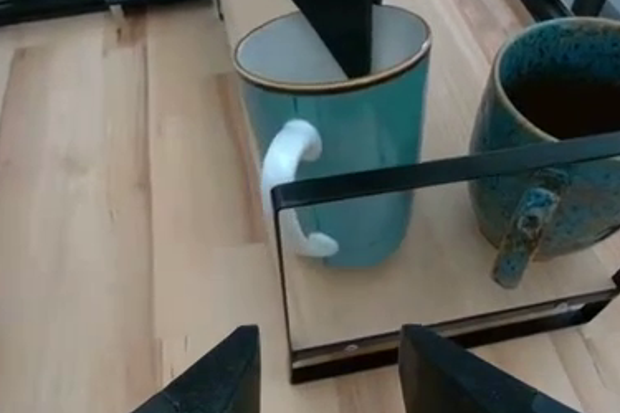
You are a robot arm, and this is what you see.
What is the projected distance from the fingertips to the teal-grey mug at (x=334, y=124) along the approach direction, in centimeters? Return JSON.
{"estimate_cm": 14.2}
